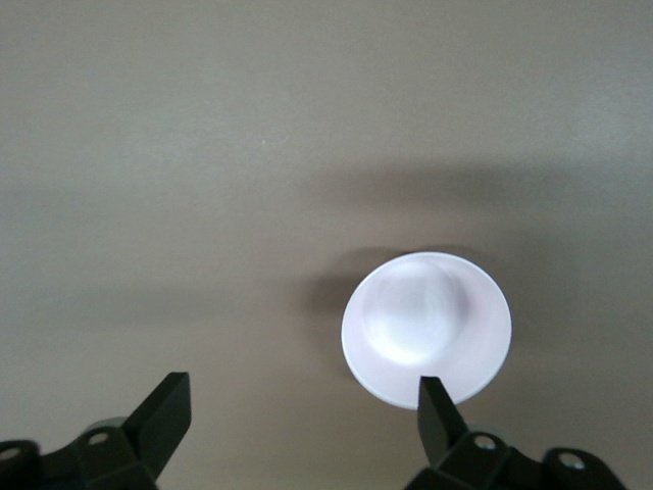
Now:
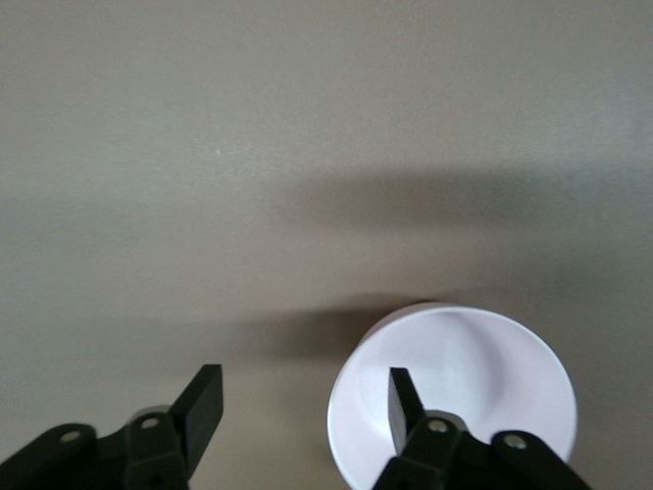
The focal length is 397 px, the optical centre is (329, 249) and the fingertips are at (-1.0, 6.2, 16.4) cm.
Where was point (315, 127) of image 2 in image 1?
[335, 124]
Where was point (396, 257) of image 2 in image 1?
[391, 222]
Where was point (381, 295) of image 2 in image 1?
[379, 249]
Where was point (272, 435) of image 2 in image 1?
[294, 356]
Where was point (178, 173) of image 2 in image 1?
[233, 157]
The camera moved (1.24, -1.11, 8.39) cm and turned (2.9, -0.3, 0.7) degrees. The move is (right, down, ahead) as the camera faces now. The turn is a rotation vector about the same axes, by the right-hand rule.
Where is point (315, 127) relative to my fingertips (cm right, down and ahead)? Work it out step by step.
Same point in image 1: (335, 124)
Lens distortion: small
Without the rotation = (335, 124) rotated by (-2.9, 0.3, -0.7) degrees = (336, 146)
Shift in x = 336 - 315 = 21 px
Pixels from centre = 336 - 329 = 7 px
Depth = (focal length * move right - pixels from centre * move ahead) / shift = (397 * 1.24 - 7 * 8.39) / 21 = (492.28 - 58.73) / 21 = 433.55 / 21 = 20.6 cm
Right of the camera = (x - centre x) * depth / focal length = (315 - 329) * 20.6 / 397 = -0.7 cm
Down from the camera = (y - centre y) * depth / focal length = (127 - 249) * 20.6 / 397 = -6.3 cm
From the fingertips = (right, down, depth) - fingertips = (-0.7, -6.3, 20.6) - (-1.0, 6.2, 16.4) = (0.3, -12.5, 4.2) cm
Between the fingers? no
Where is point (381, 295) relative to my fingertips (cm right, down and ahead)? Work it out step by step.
Same point in image 1: (379, 249)
Lens distortion: small
Without the rotation = (379, 249) rotated by (-2.9, 0.3, -0.7) degrees = (381, 268)
Shift in y = 268 - 295 = -27 px
Pixels from centre = 268 - 249 = 19 px
Depth = (focal length * move down - pixels from centre * move ahead) / shift = (397 * (-1.11) - 19 * 8.39) / (-27) = (-440.67 - 159.41) / (-27) = -600.08 / (-27) = 22.2 cm
Right of the camera = (x - centre x) * depth / focal length = (381 - 329) * 22.2 / 397 = 2.9 cm
Down from the camera = (y - centre y) * depth / focal length = (295 - 249) * 22.2 / 397 = 2.6 cm
From the fingertips = (right, down, depth) - fingertips = (2.9, 2.6, 22.2) - (-1.0, 6.2, 16.4) = (3.9, -3.6, 5.8) cm
Between the fingers? no
